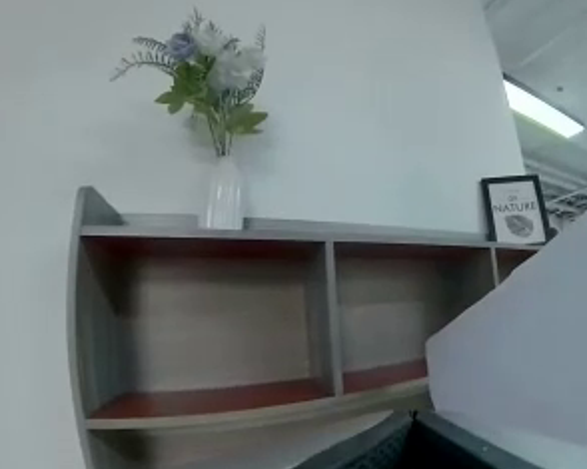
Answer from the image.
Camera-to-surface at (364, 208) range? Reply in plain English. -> That's 59.7 centimeters.
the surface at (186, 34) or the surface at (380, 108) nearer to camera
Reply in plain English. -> That's the surface at (186, 34).
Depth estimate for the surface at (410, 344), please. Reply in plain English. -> About 53.4 centimeters.
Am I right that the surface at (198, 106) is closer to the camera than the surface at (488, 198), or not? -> yep
